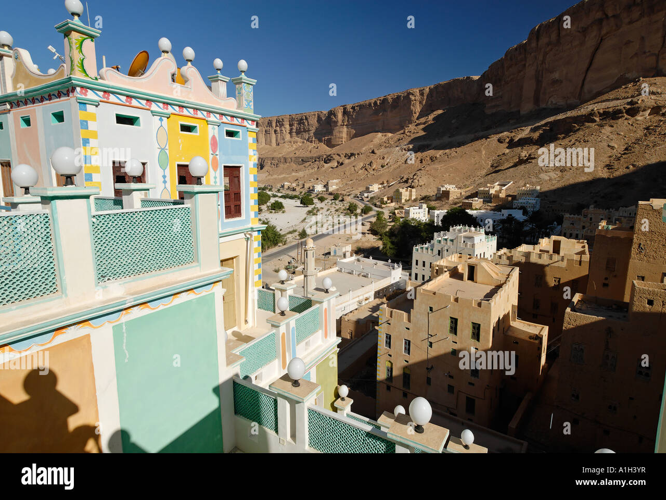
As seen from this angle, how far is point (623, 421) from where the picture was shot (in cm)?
1150

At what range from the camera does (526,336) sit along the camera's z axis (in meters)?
15.0

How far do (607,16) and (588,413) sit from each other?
8425 cm

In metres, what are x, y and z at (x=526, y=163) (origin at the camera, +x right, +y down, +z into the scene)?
(33.35, -14.95, 65.96)

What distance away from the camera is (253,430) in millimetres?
5142

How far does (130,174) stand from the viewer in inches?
203

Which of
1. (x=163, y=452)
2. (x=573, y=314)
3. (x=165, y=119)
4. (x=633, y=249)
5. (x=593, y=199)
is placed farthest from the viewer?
(x=593, y=199)

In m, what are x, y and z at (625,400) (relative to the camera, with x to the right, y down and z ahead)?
(8.65, 4.45, 11.32)

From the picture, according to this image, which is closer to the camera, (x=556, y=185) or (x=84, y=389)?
(x=84, y=389)

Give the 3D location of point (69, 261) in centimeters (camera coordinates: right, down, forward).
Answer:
(-224, 10, 326)

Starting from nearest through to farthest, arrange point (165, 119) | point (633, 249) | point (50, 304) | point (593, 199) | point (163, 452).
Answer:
1. point (50, 304)
2. point (163, 452)
3. point (165, 119)
4. point (633, 249)
5. point (593, 199)

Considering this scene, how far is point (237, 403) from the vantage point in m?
5.25

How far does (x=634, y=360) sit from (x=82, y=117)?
14368mm

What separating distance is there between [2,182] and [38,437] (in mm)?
5625

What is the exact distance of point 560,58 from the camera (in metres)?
76.5

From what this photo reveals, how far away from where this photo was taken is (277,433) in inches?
192

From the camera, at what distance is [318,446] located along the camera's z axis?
4617 millimetres

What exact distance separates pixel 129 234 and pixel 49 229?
0.67 meters

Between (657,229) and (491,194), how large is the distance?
161ft

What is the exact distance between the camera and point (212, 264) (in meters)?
4.58

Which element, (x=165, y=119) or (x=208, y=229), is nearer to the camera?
(x=208, y=229)

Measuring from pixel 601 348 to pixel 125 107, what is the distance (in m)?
13.5

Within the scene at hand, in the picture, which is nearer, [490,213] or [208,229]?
[208,229]
